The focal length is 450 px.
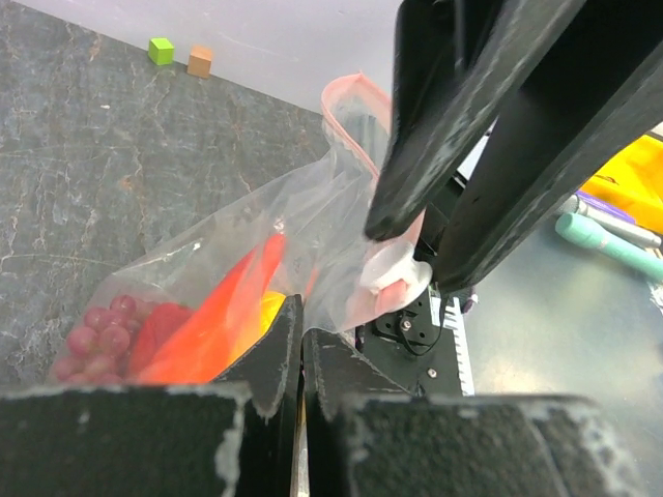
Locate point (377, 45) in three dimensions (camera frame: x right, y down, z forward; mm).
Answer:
(65, -291, 644)

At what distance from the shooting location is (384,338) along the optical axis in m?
0.466

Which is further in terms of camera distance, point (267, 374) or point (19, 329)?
point (19, 329)

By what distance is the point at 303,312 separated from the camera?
0.124 m

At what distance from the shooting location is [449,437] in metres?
0.032

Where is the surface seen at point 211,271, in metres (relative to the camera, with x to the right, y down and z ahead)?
(-0.117, 0.023, 0.432)

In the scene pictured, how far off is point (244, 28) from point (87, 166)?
12.50 inches

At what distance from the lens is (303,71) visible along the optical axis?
2.215ft

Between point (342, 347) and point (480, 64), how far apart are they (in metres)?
0.063

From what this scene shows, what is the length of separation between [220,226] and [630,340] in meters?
0.573

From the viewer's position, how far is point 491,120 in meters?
0.088

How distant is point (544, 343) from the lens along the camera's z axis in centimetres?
55.8

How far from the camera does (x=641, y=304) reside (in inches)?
27.44

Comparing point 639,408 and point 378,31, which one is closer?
point 639,408

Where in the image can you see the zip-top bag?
[278, 223]

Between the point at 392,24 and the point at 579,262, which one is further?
the point at 579,262

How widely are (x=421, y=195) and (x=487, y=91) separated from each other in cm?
2.2

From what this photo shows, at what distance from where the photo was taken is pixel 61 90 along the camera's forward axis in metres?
0.505
